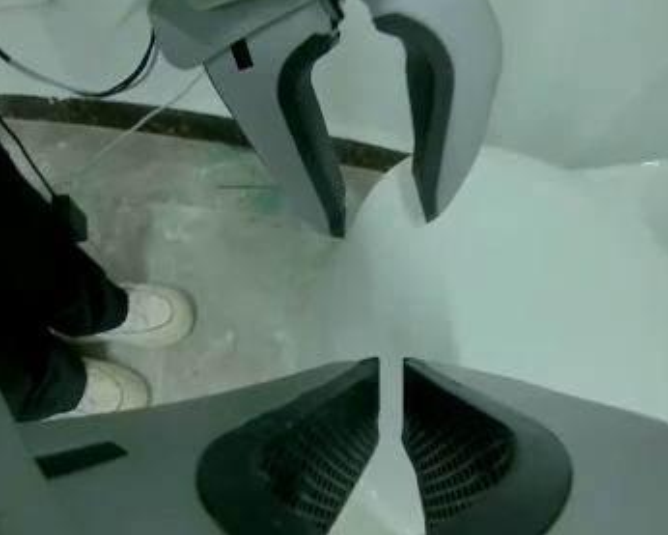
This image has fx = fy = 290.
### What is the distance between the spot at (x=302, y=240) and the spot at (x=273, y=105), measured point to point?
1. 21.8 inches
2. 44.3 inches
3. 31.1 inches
1

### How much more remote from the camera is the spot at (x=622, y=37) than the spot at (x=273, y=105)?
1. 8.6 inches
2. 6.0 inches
1

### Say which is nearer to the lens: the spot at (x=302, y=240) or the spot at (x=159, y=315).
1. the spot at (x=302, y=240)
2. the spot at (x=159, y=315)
2

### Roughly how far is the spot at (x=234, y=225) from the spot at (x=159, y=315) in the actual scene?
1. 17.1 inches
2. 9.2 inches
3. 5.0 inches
2

